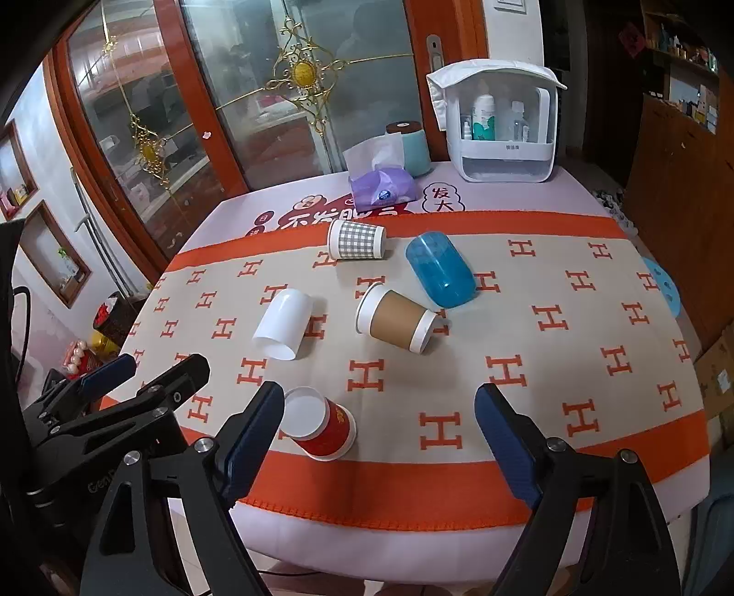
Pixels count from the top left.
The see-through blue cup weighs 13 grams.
(1) Between the red paper cup seen at [319, 423] and the point at [401, 426], what's closest to the camera? Answer in a sentence.
Solution: I'd say the red paper cup seen at [319, 423].
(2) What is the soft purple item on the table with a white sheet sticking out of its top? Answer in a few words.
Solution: A pack of tissues
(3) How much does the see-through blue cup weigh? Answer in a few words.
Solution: 13 grams
(4) The checked cup seen at [357, 240] or the brown paper cup seen at [396, 320], farther from camera? Tell me briefly.
Solution: Looks like the checked cup.
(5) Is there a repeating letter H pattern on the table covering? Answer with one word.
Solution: Yes
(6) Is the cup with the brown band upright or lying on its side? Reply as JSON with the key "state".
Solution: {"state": "lying on its side"}
(7) Please compare the point at [479, 262] and the white cup seen at [281, 329] and say which is nearer to the camera. Answer in a sentence.
Solution: Pretty sure it's the white cup seen at [281, 329].
